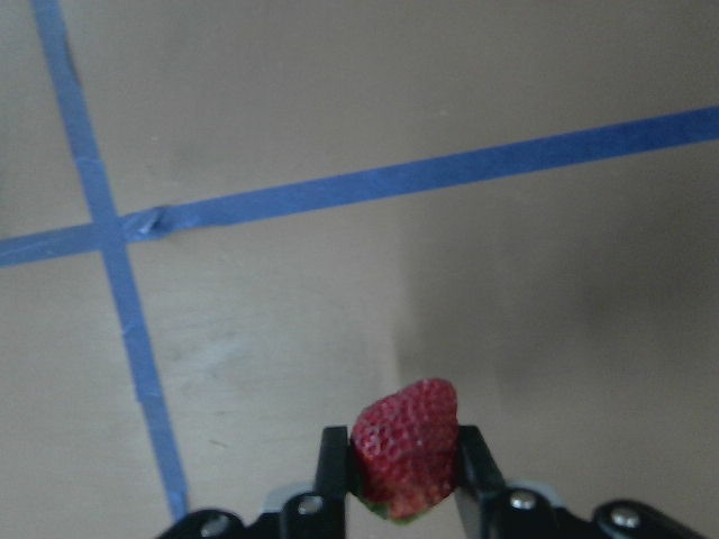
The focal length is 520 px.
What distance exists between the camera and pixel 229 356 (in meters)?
0.189

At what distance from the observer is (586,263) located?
170mm

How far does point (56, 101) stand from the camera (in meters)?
0.179

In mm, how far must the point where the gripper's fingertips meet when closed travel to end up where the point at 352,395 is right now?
33

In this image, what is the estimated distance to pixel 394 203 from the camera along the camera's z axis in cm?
17.3

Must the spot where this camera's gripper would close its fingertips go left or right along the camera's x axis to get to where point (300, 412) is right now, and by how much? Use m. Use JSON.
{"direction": "left", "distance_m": 0.034}

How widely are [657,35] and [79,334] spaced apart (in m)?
0.219

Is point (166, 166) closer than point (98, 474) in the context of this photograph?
Yes

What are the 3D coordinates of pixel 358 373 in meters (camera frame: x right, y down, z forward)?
(-0.001, 0.036, 0.185)

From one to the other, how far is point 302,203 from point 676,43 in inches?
4.90

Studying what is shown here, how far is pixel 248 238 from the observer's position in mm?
181

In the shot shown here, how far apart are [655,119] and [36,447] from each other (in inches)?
9.91

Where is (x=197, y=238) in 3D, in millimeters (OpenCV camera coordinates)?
(-57, -11, 183)

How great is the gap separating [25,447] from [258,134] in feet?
0.511

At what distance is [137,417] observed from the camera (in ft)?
0.649

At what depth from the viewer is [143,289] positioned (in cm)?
18.8

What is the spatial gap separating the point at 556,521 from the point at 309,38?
150 millimetres

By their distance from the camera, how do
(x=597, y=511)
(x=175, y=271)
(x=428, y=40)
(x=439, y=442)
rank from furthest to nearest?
1. (x=175, y=271)
2. (x=428, y=40)
3. (x=439, y=442)
4. (x=597, y=511)

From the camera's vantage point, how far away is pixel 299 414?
7.51 inches

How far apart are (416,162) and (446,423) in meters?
0.082

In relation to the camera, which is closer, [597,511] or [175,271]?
[597,511]

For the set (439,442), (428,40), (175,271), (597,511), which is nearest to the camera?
(597,511)

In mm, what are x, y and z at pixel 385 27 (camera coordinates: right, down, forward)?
(8, -76, 163)

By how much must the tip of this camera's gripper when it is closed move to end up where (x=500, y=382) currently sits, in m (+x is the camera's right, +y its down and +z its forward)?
(0.036, -0.019, 0.020)

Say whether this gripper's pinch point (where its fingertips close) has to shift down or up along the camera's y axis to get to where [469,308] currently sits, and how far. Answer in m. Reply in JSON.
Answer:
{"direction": "up", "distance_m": 0.045}

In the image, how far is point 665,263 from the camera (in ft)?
0.548

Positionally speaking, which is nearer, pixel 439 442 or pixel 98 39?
pixel 439 442
